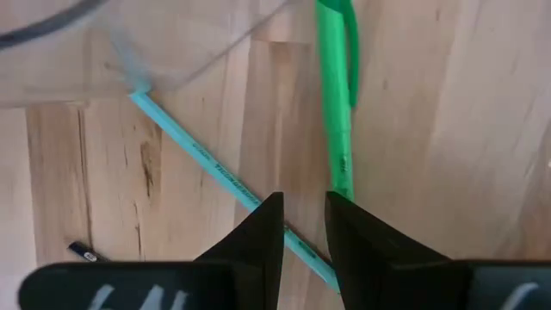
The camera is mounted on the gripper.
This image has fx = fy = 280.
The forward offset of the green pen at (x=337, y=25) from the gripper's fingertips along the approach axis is 3.6 cm.
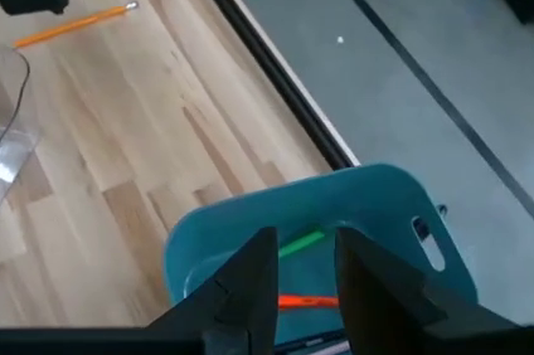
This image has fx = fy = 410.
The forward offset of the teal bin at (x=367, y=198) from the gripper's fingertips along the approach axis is 33.6 cm.
